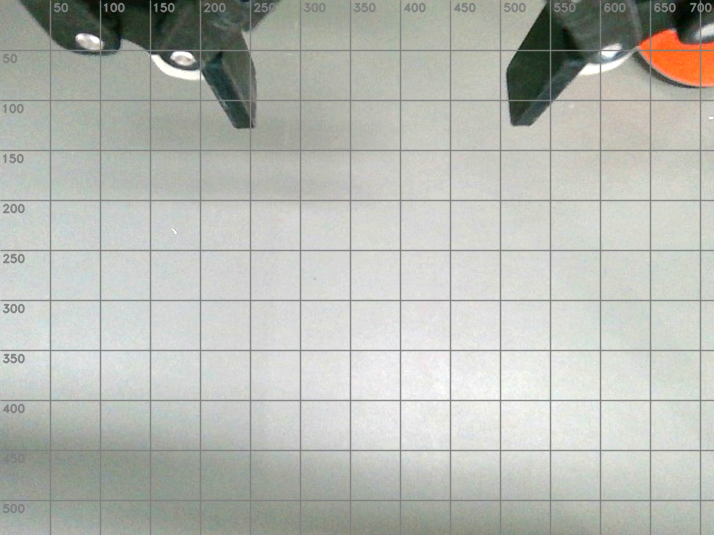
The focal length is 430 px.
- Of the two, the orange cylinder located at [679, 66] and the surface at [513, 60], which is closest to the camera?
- The surface at [513, 60]
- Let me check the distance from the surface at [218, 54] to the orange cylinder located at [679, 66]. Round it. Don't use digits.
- Sixty-seven centimetres
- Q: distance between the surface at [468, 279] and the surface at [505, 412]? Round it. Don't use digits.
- Seventeen centimetres
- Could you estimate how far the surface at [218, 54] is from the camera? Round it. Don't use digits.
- Eleven centimetres
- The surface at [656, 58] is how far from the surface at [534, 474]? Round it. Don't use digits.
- Fifty-five centimetres
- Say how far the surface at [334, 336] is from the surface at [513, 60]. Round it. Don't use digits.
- Forty-three centimetres
